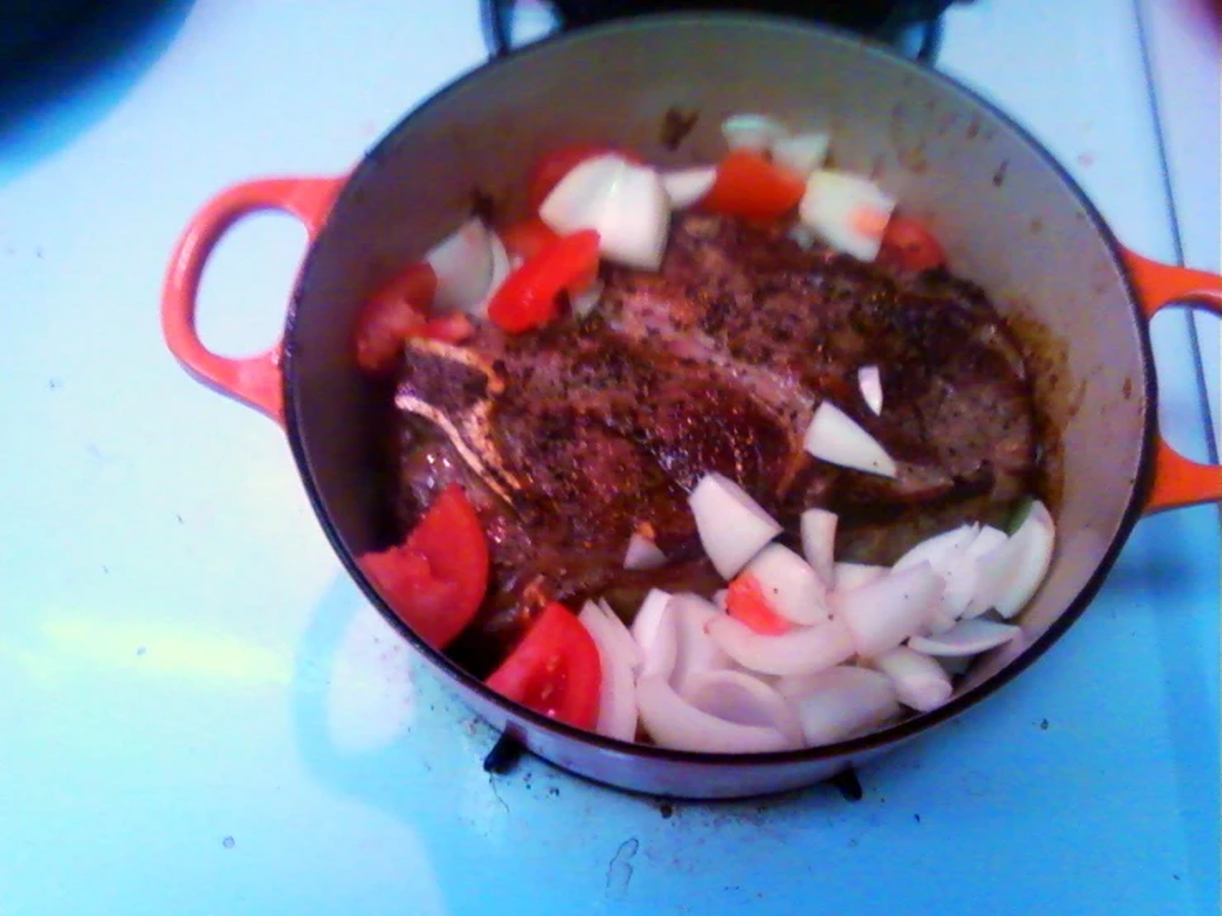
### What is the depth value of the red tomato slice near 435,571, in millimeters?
517 mm

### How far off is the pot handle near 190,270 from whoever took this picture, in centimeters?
48.0 cm

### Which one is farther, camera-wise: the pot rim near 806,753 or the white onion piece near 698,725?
The white onion piece

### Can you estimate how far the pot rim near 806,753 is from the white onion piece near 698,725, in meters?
0.073 m

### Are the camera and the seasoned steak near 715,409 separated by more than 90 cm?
No

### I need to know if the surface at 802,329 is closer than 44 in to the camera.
Yes

